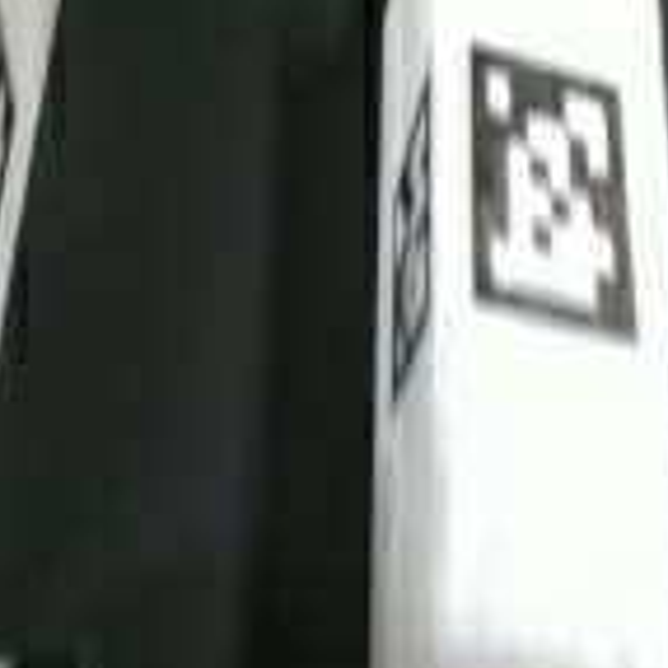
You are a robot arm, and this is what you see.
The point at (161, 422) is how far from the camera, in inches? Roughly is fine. That's 4 in.
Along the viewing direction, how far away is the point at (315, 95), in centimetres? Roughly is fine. It's about 12 cm away.
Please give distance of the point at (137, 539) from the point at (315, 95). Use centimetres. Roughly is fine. Looks like 5 cm.
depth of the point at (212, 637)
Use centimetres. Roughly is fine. 9 cm from the camera.
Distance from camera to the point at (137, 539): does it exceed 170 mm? no
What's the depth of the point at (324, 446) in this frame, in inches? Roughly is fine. About 4 in.
